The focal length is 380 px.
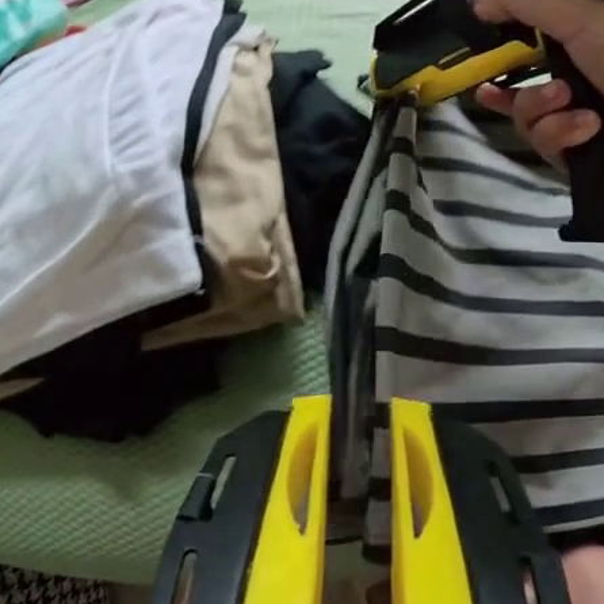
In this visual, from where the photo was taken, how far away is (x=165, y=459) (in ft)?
0.724

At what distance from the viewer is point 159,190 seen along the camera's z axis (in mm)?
176

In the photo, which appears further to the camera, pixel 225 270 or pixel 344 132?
pixel 344 132

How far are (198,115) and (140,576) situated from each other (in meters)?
0.302

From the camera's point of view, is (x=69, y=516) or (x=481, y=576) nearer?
(x=481, y=576)

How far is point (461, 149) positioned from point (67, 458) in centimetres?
33.4

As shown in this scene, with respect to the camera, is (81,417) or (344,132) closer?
(81,417)

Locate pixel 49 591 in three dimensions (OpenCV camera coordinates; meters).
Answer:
(-0.363, 0.341, 0.348)

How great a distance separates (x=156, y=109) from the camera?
0.192 m

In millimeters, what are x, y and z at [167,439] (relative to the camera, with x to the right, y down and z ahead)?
(-89, 82, 226)

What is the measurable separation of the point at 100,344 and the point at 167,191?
0.084m

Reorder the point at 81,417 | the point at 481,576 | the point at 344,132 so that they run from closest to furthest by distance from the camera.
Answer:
the point at 481,576
the point at 81,417
the point at 344,132

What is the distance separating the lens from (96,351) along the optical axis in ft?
0.625

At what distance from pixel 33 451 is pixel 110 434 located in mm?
79

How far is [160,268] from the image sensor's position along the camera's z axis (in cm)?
17.9

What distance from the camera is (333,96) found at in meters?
0.330

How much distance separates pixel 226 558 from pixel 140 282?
0.144m

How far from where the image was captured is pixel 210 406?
0.772 ft

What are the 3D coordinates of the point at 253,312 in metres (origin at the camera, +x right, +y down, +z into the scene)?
(-0.027, 0.005, 0.216)

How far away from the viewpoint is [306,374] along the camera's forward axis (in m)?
0.245

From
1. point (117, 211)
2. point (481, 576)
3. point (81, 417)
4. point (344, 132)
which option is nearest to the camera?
point (481, 576)

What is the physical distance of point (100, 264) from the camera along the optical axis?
0.581 ft

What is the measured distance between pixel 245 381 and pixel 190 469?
0.067 metres
